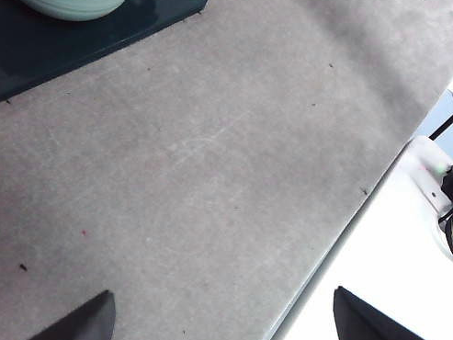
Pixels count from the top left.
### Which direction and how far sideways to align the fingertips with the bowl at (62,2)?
11.8 centimetres to the left

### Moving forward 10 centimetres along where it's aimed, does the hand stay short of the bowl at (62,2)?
yep

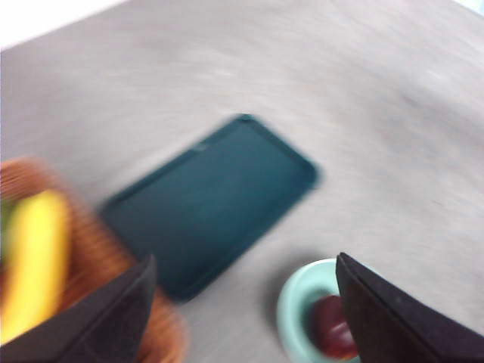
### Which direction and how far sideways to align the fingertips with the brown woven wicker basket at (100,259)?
15.0 centimetres to the left

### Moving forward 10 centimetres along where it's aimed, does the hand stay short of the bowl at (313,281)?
yep

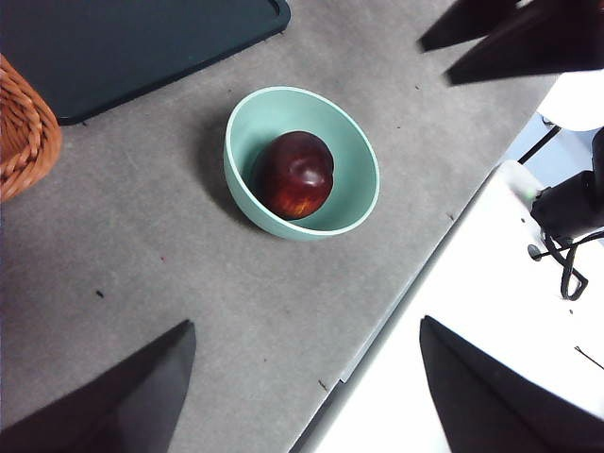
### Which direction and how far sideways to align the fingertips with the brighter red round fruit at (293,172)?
1.2 centimetres to the left

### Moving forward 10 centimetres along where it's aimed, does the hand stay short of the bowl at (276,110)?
yep

